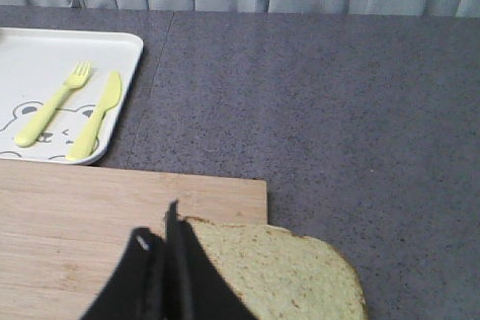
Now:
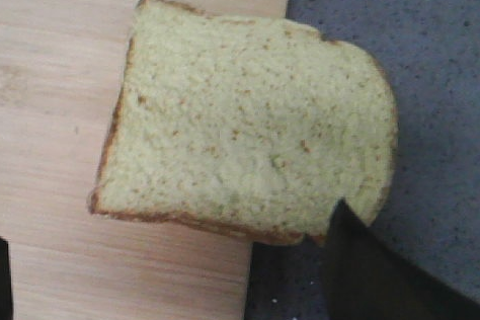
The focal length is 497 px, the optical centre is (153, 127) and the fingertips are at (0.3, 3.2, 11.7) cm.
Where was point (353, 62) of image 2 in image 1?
[318, 248]
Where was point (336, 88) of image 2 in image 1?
[310, 265]
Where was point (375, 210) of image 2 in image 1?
out of view
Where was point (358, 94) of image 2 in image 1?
[327, 268]
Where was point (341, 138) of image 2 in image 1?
[321, 297]
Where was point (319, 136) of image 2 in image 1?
[304, 296]
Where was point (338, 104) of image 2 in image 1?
[314, 275]
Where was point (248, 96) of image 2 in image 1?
[247, 270]
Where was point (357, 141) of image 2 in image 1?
[334, 299]
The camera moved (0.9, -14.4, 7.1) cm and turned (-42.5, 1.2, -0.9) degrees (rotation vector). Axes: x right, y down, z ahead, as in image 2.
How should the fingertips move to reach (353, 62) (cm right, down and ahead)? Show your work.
Match in image 1: (318, 248)
Lens distortion: small
With the camera's turn undone = (318, 248) rotated by (42.5, -1.2, 0.9) degrees = (324, -143)
Parallax in y = -143 - 62 = -205 px
Pixels from centre = -143 - 127 = -270 px
Depth = (focal length · move down - pixels from centre · move ahead) / parallax = (497 · (-14.4) - (-270) · 7.1) / (-205) = (-7156.8 - (-1917)) / (-205) = -5239.8 / (-205) = 25.6 cm
Right of the camera = (x - centre x) · depth / focal length = (353 - 153) · 25.6 / 497 = 10.3 cm
Down from the camera = (y - centre y) · depth / focal length = (62 - 127) · 25.6 / 497 = -3.3 cm
From the fingertips = (right, down, depth) - fingertips = (10.3, -3.3, 25.6) - (0.3, 3.2, 11.7) = (10.0, -6.5, 13.9) cm
Between the fingers? no
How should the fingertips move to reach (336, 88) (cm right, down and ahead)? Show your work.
Match in image 1: (310, 265)
Lens distortion: small
With the camera's turn undone = (310, 265) rotated by (42.5, -1.2, 0.9) degrees = (311, -123)
Parallax in y = -123 - 88 = -211 px
Pixels from centre = -123 - 127 = -250 px
Depth = (focal length · move down - pixels from centre · move ahead) / parallax = (497 · (-14.4) - (-250) · 7.1) / (-211) = (-7156.8 - (-1775)) / (-211) = -5381.8 / (-211) = 25.5 cm
Right of the camera = (x - centre x) · depth / focal length = (336 - 153) · 25.5 / 497 = 9.4 cm
Down from the camera = (y - centre y) · depth / focal length = (88 - 127) · 25.5 / 497 = -2.0 cm
From the fingertips = (right, down, depth) - fingertips = (9.4, -2.0, 25.5) - (0.3, 3.2, 11.7) = (9.1, -5.2, 13.8) cm
Between the fingers? no
